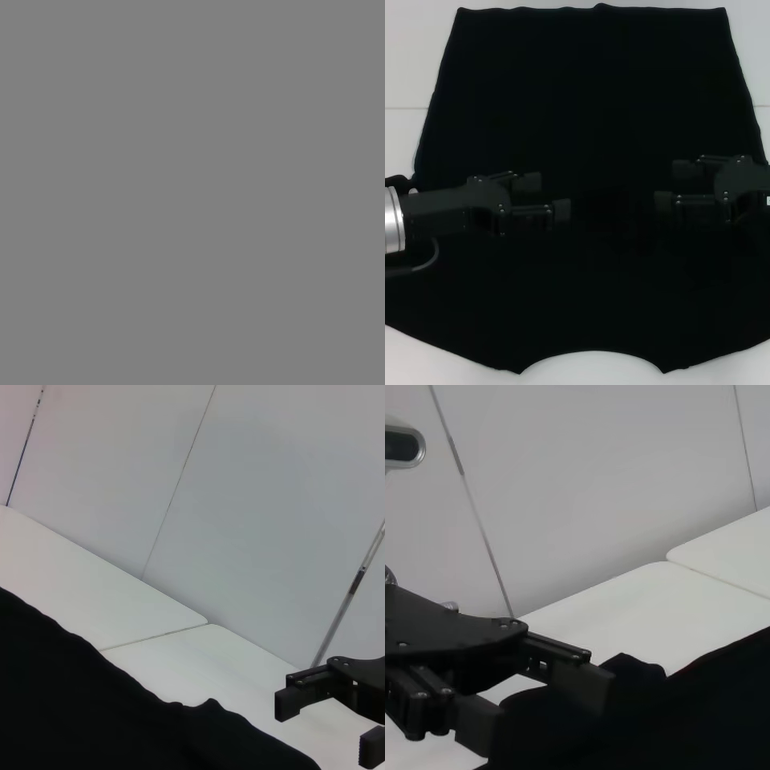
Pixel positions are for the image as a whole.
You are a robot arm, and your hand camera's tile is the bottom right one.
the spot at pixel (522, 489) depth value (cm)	80
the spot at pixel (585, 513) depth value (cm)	84
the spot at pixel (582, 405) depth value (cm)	80
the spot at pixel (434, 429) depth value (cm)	75
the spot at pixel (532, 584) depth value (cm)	83
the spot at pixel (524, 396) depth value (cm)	77
